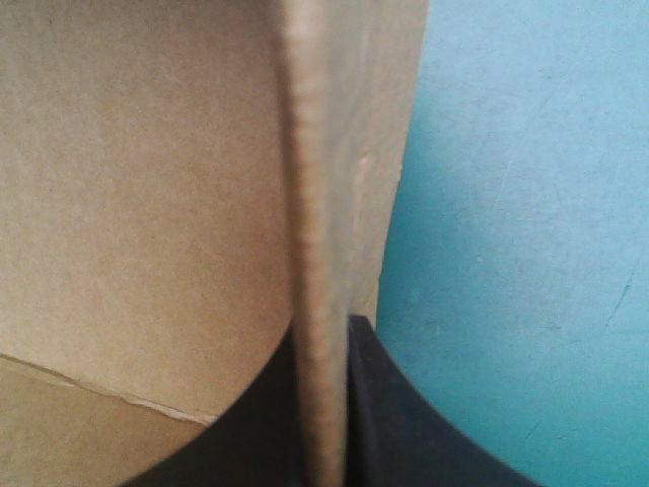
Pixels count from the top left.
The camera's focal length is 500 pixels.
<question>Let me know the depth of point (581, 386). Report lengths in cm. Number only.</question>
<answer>24.9</answer>
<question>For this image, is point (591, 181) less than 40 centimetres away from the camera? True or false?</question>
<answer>true</answer>
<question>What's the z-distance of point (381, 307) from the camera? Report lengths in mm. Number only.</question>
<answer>265</answer>
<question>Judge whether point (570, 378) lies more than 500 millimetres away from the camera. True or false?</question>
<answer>false</answer>
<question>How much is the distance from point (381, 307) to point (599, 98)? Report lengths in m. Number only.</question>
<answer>0.146</answer>
